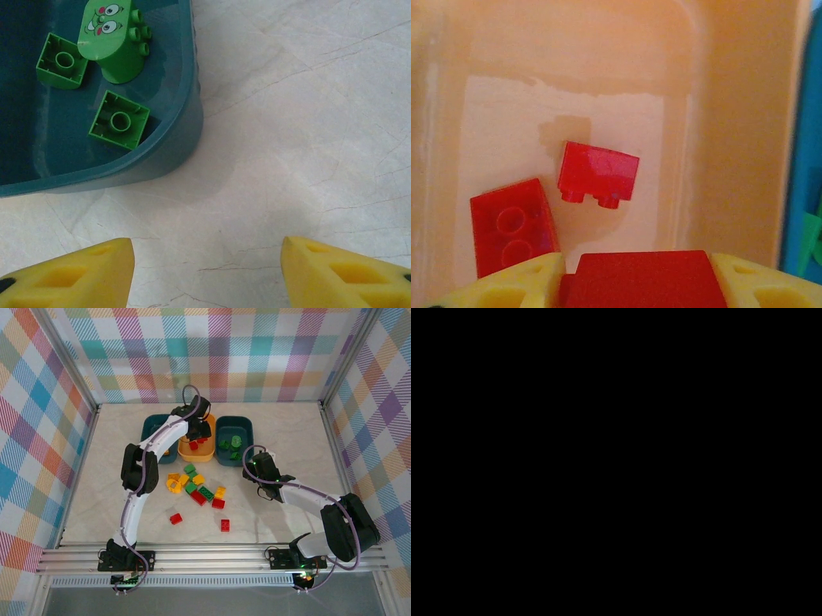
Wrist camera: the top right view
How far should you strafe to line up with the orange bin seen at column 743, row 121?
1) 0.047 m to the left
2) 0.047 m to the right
2) 0.047 m to the right
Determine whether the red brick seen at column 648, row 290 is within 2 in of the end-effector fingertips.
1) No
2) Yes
2) Yes
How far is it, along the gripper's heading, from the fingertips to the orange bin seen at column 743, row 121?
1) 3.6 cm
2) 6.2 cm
2) 6.2 cm
